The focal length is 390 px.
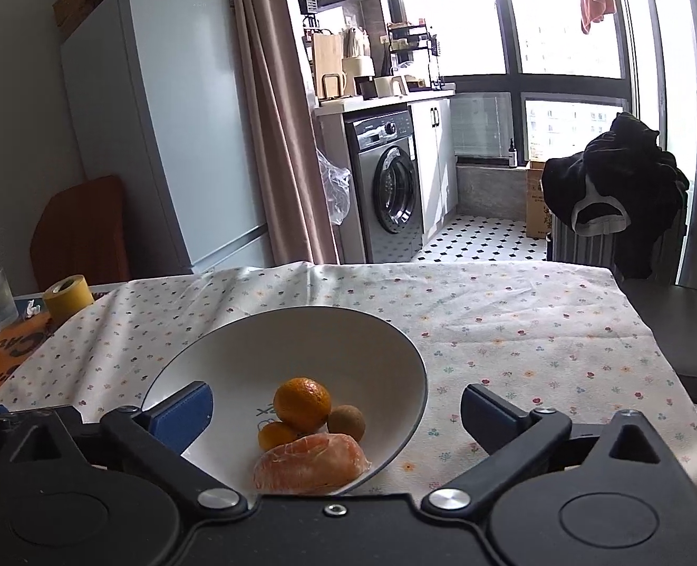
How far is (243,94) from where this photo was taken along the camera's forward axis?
3.526 feet

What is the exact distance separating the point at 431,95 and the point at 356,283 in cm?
208.6

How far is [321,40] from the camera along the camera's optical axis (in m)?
1.411

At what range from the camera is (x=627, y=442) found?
2.72 inches

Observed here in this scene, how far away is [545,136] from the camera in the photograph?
2.280 meters

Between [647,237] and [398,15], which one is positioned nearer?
[647,237]

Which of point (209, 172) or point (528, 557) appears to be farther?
point (209, 172)

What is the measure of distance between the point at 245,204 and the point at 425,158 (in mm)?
1334

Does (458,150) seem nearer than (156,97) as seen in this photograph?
No

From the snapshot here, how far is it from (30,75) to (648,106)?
2788mm

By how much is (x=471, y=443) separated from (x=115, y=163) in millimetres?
1177

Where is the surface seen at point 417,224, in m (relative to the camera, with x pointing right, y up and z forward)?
(0.380, 0.324, 2.136)

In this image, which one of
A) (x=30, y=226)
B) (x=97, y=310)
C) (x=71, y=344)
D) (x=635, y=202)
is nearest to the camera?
(x=71, y=344)

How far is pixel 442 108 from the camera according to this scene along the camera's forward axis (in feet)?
7.578

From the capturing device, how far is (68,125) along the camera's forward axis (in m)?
1.037

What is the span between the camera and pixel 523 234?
225.9cm

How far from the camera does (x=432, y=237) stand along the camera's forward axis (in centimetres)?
236.8

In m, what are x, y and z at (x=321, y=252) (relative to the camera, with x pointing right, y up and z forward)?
(-0.094, 0.108, 1.395)

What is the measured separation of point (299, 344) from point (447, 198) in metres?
2.378

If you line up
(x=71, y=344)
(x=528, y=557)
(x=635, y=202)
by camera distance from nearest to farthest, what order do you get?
(x=528, y=557), (x=71, y=344), (x=635, y=202)

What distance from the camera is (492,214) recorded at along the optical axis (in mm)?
2591

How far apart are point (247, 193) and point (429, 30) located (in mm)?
1978

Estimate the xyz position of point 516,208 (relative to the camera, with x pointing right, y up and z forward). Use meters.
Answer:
(1.128, 0.501, 2.435)
